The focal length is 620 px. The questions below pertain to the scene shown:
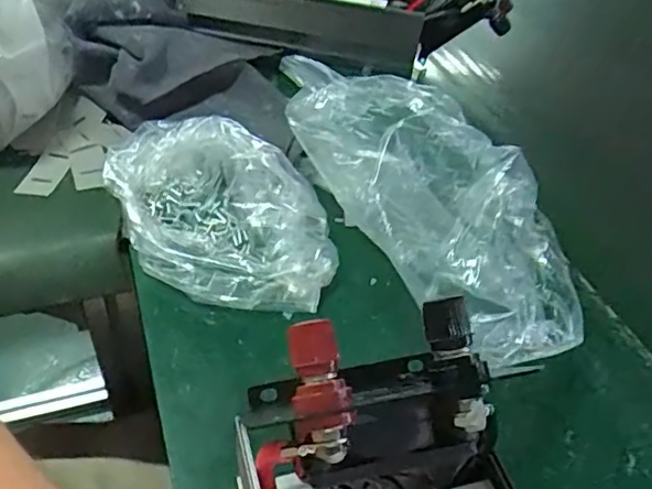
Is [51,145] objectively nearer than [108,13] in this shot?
Yes

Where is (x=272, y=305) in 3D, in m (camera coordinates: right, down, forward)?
(-0.033, 0.037, 0.380)

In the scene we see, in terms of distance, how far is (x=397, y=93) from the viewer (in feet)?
1.326

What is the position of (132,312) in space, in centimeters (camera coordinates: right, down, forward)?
(-15.4, 5.4, 49.3)

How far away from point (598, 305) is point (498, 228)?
8.5 cm

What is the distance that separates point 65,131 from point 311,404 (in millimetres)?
371

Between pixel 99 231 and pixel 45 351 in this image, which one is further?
pixel 45 351

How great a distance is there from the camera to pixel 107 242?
0.406 metres

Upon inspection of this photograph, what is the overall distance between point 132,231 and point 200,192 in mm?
65

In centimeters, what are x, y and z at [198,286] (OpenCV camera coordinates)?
(-7.8, 2.6, 37.8)

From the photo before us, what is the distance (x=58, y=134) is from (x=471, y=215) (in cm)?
31.4

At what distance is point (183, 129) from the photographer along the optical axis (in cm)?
44.9

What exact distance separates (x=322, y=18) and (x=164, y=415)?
0.411 metres

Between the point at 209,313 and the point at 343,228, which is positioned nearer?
the point at 209,313

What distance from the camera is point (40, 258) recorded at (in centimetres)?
39.3

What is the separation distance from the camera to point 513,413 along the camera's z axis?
0.344m

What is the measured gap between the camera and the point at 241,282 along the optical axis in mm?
385

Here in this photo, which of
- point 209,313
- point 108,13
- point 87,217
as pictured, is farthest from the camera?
point 108,13

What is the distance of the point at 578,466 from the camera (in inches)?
12.86

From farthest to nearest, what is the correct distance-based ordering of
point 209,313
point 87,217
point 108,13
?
point 108,13
point 87,217
point 209,313

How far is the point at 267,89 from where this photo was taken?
0.541 m

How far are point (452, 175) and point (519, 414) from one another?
0.146m

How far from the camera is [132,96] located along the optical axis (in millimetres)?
500
